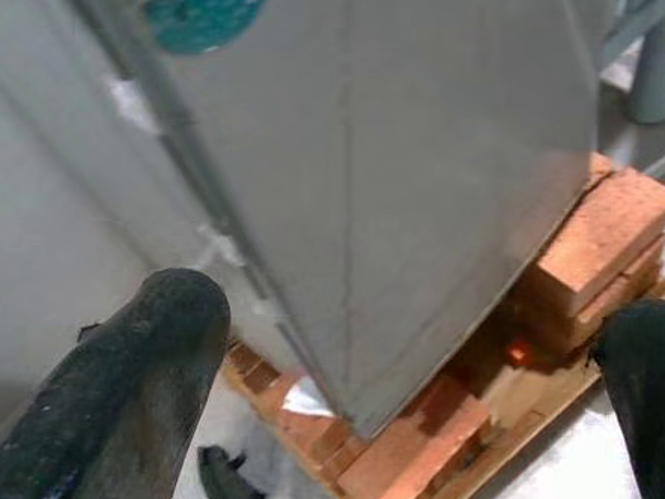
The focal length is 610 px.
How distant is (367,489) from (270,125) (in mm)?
560

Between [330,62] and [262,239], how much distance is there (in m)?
0.116

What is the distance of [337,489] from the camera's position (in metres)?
0.801

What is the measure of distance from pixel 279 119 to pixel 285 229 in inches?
3.04

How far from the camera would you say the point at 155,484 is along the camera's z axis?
7.2cm

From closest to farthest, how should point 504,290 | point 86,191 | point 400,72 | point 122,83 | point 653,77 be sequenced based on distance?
point 122,83 < point 400,72 < point 504,290 < point 86,191 < point 653,77

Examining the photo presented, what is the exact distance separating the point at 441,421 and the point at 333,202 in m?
0.470

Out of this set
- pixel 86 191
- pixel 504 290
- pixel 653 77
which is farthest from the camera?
pixel 653 77

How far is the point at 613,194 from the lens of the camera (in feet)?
2.600

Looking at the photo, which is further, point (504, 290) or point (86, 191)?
point (86, 191)

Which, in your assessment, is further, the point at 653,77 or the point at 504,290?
the point at 653,77

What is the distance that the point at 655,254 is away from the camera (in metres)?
0.819

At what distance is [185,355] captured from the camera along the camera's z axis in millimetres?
83

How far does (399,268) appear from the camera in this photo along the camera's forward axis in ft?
1.722

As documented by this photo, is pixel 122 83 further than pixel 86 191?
No

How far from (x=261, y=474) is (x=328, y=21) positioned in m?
0.707

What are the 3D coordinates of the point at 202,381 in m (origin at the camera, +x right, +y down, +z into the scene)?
(-0.018, 0.019, 0.086)

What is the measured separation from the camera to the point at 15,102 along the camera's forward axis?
0.749 meters

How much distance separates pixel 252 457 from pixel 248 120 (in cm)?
68.0

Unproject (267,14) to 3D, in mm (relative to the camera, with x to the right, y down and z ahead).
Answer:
(-33, -119, 319)

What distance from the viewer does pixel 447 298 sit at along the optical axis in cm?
62.3

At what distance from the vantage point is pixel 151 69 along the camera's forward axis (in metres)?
0.292

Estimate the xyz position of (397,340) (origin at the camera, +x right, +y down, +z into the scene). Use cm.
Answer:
(6.3, 8.9, 58.6)
